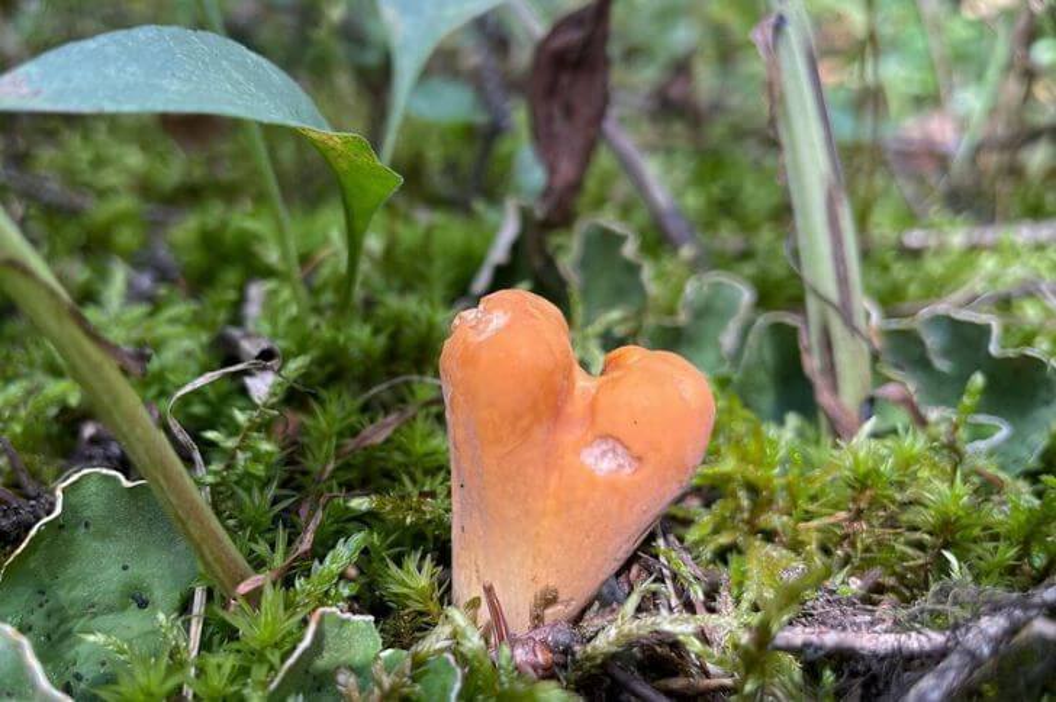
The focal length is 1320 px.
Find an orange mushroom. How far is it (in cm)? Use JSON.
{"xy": [559, 456], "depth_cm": 20.3}
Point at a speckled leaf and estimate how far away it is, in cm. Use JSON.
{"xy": [773, 370], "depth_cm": 27.5}
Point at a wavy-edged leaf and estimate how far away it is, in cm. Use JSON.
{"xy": [708, 322], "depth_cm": 28.8}
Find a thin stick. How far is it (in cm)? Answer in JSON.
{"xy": [862, 643], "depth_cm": 20.3}
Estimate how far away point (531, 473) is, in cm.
20.2
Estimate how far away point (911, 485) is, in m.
0.242
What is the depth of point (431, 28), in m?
0.273
